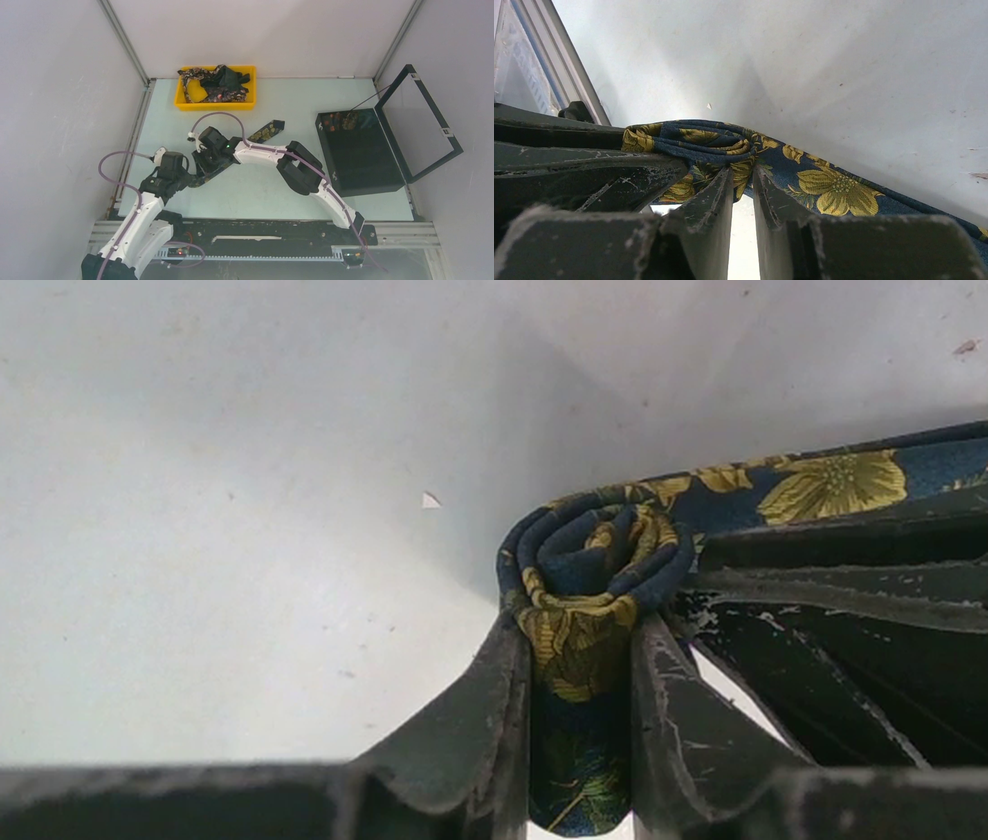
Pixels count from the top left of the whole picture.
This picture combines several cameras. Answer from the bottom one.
range to the small roll at pixel [590, 553]: 14.4 cm
the surface at [186, 631] depth: 18.4 cm
depth at the surface at [507, 779]: 7.2 cm
